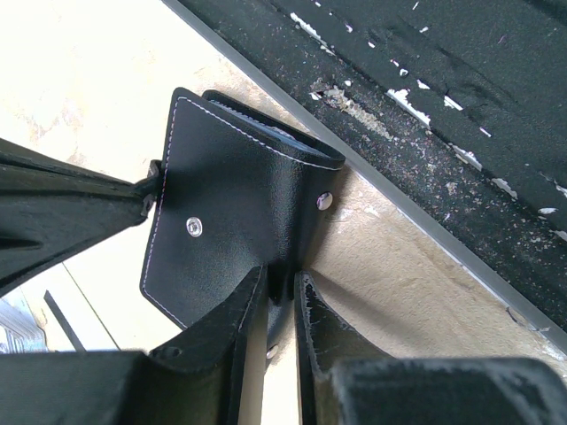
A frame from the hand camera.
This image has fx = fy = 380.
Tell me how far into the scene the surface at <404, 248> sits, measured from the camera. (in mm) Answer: 128 mm.
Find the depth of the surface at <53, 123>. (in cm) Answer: 24.3 cm.
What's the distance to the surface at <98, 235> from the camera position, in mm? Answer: 144 mm.
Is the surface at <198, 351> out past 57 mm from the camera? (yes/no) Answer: Yes.
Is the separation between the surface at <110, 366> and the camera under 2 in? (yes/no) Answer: Yes.
